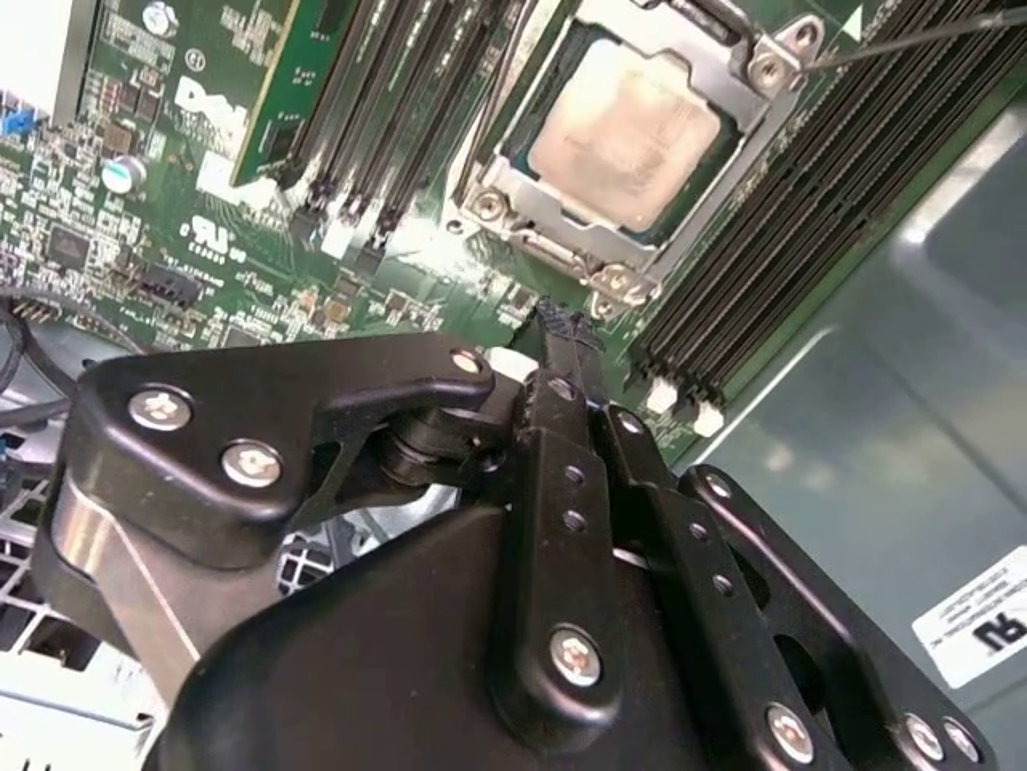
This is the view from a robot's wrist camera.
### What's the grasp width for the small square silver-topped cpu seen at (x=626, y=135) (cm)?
4.3

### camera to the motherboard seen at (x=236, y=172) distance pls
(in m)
0.153

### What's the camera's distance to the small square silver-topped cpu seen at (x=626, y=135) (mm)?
174

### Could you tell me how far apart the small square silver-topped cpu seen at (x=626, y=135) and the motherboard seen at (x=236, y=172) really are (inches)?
4.0

